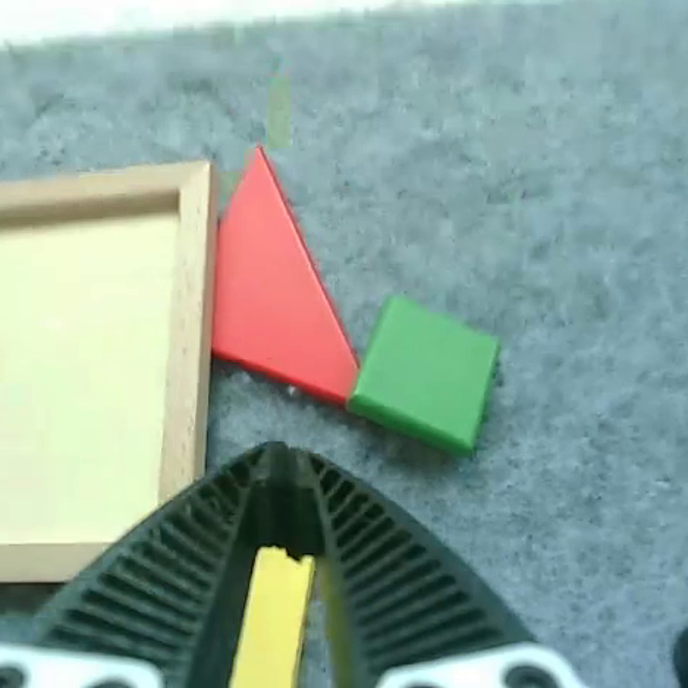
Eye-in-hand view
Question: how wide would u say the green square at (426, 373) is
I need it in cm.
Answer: around 3.4 cm

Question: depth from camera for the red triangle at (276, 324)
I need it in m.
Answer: around 0.196 m

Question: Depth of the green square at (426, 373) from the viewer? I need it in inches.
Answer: around 7.0 in

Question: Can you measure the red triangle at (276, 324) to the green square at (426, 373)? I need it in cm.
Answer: around 4.7 cm

